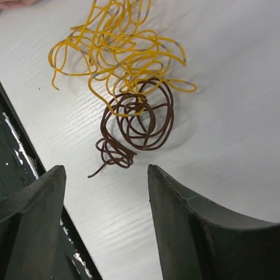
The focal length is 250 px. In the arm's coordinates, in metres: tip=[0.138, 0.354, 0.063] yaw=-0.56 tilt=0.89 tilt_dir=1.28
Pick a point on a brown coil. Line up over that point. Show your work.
Brown coil: pixel (139, 119)
Spot straight below the gripper: (126, 159)
Gap right in the image ≈ 0.010 m
Gap up in the image ≈ 0.031 m
Image right, in the arm's axes = (cos(yaw), sin(yaw)) = (cos(-0.56), sin(-0.56)) = (0.847, -0.531)
Image up, in the arm's axes = (-sin(yaw), cos(yaw)) = (0.531, 0.847)
Move = gap right · image right + gap up · image up = 0.010 · (0.847, -0.531) + 0.031 · (0.531, 0.847) = (0.025, 0.021) m
New position = tip + move = (0.138, 0.354) + (0.025, 0.021) = (0.163, 0.375) m
Distance to move = √(0.025² + 0.021²) = 0.033 m
Lined up already (within 0.02 m)? 0.033 ≥ 0.02, so no
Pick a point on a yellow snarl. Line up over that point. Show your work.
Yellow snarl: pixel (124, 52)
Spot straight below the gripper: (126, 159)
Gap right in the image ≈ -0.001 m
Gap up in the image ≈ 0.083 m
Image right, in the arm's axes = (cos(yaw), sin(yaw)) = (cos(-0.56), sin(-0.56)) = (0.847, -0.531)
Image up, in the arm's axes = (-sin(yaw), cos(yaw)) = (0.531, 0.847)
Move = gap right · image right + gap up · image up = -0.001 · (0.847, -0.531) + 0.083 · (0.531, 0.847) = (0.043, 0.071) m
New position = tip + move = (0.138, 0.354) + (0.043, 0.071) = (0.181, 0.425) m
Distance to move = √(0.043² + 0.071²) = 0.083 m
Lined up already (within 0.02 m)? 0.083 ≥ 0.02, so no
